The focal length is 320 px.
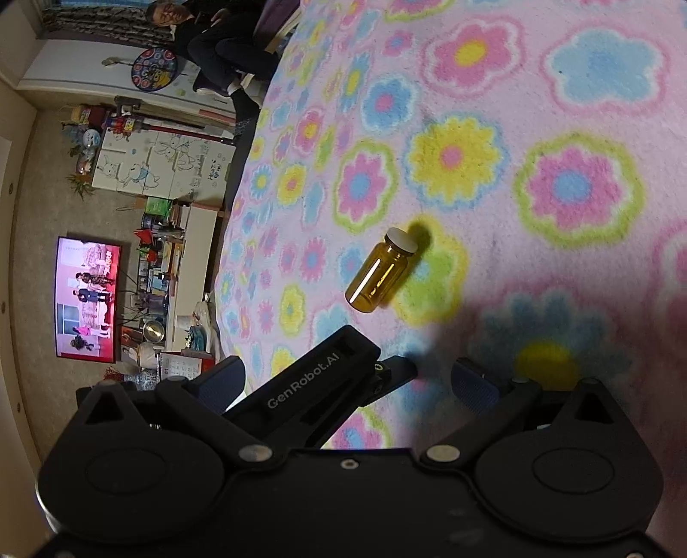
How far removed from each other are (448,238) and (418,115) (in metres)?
0.082

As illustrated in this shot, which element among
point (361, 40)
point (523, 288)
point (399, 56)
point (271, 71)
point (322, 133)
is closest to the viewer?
point (523, 288)

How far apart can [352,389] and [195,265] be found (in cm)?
256.9

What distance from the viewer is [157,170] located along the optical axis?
216.0cm

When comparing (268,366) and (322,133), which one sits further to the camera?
(268,366)

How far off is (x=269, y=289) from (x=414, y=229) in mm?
216

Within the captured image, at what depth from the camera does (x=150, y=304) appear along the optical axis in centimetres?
259.2

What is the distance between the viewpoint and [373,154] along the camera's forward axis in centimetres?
20.8

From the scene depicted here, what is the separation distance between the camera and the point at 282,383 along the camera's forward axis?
0.376 ft

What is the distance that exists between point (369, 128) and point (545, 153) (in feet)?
0.443

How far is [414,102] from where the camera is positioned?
175 millimetres

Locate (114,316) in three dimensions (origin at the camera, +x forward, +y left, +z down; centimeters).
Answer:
(244.6, 226.4, 32.5)

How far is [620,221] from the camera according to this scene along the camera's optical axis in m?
0.082

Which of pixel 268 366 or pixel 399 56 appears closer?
pixel 399 56

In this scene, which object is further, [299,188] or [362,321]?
[299,188]

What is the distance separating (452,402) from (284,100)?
0.514 metres

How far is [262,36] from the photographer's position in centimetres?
116.1

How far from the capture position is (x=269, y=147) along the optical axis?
1.591 ft

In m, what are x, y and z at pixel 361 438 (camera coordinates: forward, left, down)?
(0.197, -0.007, 0.104)

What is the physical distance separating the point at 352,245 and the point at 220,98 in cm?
239.7

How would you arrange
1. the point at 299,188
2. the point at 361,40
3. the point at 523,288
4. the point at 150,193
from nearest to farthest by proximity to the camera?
1. the point at 523,288
2. the point at 361,40
3. the point at 299,188
4. the point at 150,193

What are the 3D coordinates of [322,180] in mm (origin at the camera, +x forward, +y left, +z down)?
(278, 26, -92)

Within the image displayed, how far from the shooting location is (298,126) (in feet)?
1.154
